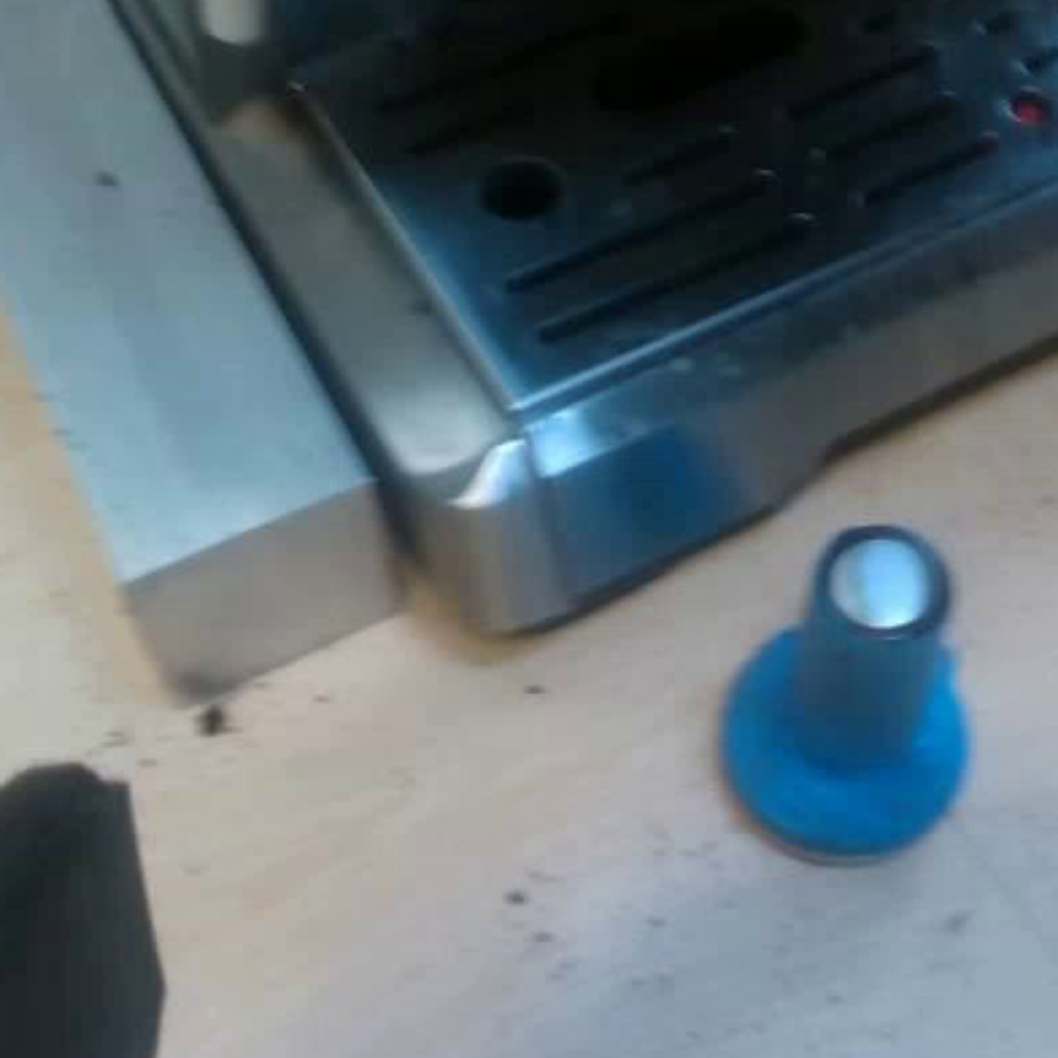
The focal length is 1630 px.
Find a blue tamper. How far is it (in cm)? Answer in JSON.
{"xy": [846, 703], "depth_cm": 29.8}
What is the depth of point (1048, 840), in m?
0.333
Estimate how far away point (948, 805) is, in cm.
32.9
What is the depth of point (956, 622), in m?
0.362
